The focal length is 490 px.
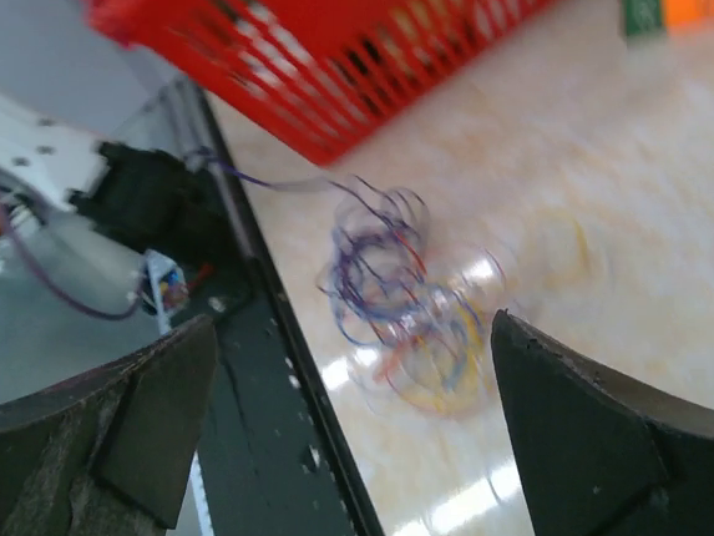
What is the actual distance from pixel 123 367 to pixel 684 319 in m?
0.319

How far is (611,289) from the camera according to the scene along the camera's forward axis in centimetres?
32.3

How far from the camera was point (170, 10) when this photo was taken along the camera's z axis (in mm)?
293

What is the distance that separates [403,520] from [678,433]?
0.307 metres

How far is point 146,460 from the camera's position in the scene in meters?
0.101

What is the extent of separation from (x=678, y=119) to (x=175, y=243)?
43.5 cm

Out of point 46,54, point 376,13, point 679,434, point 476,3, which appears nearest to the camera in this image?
point 679,434

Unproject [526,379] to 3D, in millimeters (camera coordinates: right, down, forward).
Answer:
(42, 28, 120)

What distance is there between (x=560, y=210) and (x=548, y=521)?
295 millimetres

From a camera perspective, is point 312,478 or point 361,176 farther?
point 361,176

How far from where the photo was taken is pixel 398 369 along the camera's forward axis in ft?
1.236

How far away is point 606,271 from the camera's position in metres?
0.329

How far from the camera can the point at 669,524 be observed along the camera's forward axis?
6.6 cm

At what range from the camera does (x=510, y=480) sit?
31.1 centimetres

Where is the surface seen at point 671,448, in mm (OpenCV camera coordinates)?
(42, 24, 64)

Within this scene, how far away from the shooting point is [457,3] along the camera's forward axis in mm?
385

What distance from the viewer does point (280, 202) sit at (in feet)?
1.663

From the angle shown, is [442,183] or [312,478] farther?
[442,183]

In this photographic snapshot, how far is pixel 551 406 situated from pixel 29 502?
0.307ft

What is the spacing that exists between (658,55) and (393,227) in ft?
0.812

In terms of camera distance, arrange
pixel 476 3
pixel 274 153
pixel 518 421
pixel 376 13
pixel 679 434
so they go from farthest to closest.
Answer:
pixel 274 153 → pixel 476 3 → pixel 376 13 → pixel 518 421 → pixel 679 434

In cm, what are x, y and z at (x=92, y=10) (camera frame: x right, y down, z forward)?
(-16.8, -16.4, 30.8)

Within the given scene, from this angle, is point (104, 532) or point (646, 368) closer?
point (104, 532)
